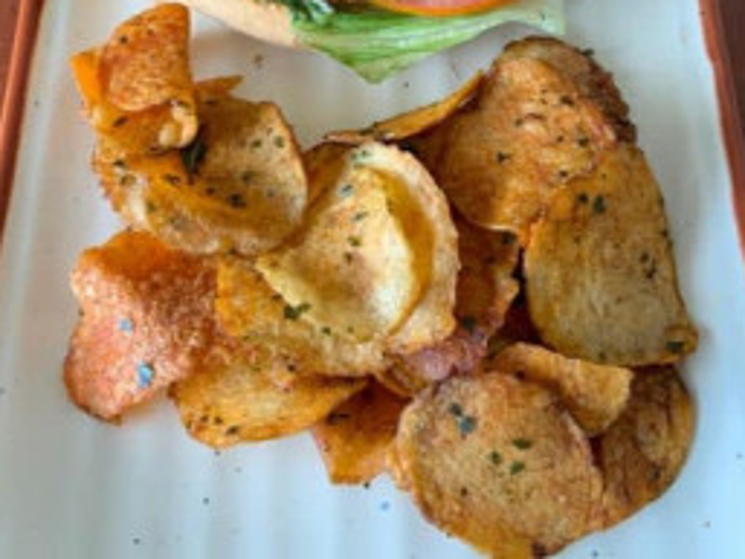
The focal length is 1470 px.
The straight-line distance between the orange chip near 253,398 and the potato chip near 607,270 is 0.081 m.
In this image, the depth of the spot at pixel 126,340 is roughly 0.314 m.
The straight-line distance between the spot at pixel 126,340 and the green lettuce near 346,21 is 0.090 m.
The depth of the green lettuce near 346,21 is 0.345 m.
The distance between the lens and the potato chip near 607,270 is 0.319 m.
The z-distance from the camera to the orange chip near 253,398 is 0.313 m.
